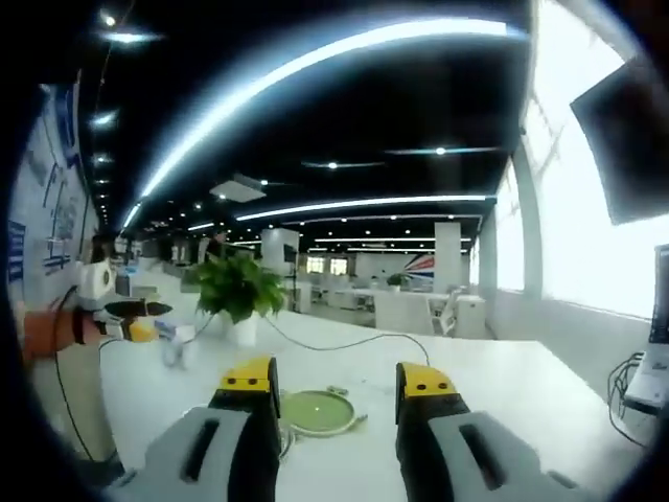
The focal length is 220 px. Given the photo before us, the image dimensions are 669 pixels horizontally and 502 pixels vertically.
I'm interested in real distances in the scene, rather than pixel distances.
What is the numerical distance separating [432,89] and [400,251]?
3.597 metres

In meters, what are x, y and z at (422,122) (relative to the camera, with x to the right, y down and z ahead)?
(0.954, -1.736, 2.327)

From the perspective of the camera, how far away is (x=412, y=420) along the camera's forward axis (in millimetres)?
60

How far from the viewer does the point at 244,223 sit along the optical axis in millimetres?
5006

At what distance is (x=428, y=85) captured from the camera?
1.720 m

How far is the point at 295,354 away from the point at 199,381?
35.7 cm

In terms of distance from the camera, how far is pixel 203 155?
285.8cm

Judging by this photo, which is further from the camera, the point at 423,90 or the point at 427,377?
the point at 423,90

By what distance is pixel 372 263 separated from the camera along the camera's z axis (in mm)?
4986

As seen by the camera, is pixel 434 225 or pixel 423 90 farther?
pixel 434 225

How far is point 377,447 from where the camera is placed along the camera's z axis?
261mm

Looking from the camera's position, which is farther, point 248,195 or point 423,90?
point 248,195

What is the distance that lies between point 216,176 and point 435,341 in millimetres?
4450

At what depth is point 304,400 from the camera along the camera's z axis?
0.402m

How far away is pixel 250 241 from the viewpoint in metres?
5.004

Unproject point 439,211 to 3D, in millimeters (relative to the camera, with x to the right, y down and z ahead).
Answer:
(2039, -1047, 4570)

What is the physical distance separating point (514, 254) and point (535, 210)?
0.957m
